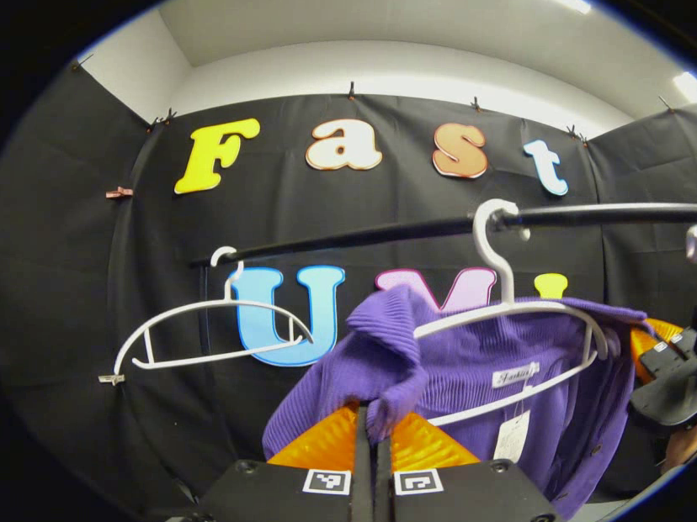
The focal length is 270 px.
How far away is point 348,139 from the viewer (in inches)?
30.96

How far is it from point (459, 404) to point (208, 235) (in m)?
0.777

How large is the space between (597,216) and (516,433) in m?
0.230

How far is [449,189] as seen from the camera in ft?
2.526

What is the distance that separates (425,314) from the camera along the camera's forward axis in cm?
17.1

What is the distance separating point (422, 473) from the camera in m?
0.058

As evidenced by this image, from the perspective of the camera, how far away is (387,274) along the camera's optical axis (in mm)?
709

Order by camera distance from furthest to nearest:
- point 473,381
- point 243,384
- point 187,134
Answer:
point 187,134
point 243,384
point 473,381

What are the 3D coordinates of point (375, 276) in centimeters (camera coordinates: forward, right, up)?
(71.2, 7.0, -4.8)

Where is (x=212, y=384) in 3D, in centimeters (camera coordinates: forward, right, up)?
(43.0, -27.6, -26.9)

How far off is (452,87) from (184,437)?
1.958 meters

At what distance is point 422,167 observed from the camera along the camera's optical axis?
780 mm

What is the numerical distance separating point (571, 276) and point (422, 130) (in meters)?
0.800

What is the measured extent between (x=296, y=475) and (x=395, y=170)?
32.80 inches

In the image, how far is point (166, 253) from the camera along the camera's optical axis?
70.4 cm

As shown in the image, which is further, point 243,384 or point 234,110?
point 234,110

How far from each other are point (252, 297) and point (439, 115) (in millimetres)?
949

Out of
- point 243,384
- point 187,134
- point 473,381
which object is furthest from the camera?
point 187,134

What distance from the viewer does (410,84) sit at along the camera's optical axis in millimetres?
890

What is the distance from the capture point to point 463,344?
0.573 feet

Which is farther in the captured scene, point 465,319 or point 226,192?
point 226,192

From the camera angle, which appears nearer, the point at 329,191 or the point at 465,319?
the point at 465,319

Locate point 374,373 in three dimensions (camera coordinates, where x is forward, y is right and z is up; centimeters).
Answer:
(13.1, 1.3, -6.8)
